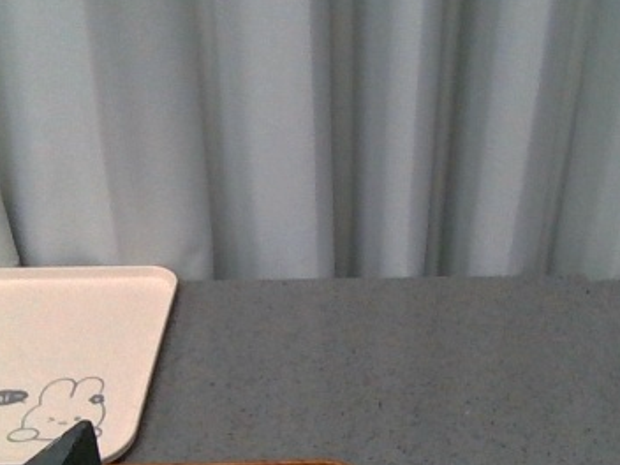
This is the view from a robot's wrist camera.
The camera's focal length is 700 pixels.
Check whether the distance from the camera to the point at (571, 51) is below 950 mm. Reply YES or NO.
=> YES
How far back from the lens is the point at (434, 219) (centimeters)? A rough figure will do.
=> 71 cm or so.
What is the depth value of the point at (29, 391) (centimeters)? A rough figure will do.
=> I'd say 55 cm.
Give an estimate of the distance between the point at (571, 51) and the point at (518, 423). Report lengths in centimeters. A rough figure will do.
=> 34 cm
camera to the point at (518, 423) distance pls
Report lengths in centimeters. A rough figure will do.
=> 51 cm or so.
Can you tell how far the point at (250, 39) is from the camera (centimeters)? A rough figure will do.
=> Close to 61 cm.
